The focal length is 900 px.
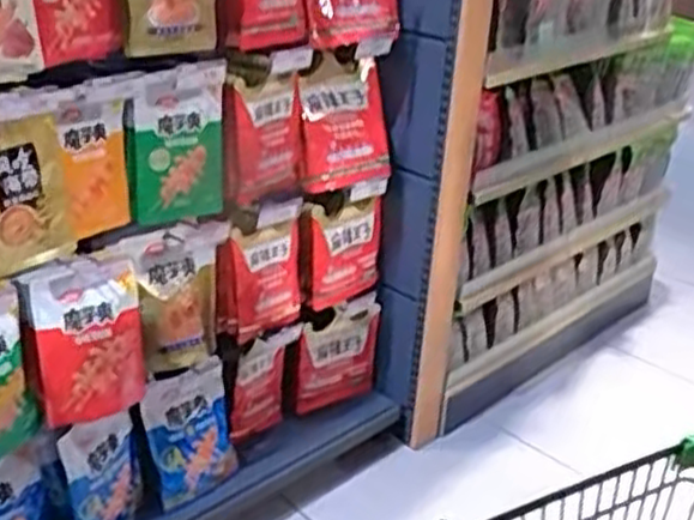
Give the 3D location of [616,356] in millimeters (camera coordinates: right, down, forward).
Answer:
(781, 280, 2627)

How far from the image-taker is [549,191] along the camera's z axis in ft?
7.497

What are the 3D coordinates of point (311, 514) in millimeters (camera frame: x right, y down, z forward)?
(-79, 556, 1953)

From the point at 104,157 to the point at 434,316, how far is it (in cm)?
87.6

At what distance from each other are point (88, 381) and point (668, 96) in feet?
6.133

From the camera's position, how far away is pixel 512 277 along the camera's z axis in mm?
2224

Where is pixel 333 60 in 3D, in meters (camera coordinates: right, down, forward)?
(-0.027, -0.409, 1.837)

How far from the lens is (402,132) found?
1.905 metres

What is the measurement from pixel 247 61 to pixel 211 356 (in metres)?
0.568

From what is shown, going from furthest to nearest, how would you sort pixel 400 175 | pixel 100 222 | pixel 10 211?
pixel 400 175
pixel 100 222
pixel 10 211

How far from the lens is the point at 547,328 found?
250.2 centimetres

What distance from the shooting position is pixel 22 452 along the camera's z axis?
1496 mm

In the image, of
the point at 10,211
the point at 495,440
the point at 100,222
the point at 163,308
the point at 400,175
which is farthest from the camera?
the point at 495,440

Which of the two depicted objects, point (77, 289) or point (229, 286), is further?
point (229, 286)

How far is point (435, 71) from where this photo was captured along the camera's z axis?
71.33 inches

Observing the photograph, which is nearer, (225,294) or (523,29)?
(225,294)

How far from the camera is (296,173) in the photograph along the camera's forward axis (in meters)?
1.843

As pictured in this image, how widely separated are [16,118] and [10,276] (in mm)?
275

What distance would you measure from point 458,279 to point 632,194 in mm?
839

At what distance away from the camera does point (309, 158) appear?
6.076 feet

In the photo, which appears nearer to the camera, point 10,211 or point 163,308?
point 10,211

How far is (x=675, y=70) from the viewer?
8.555 feet

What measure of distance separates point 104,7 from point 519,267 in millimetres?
1248
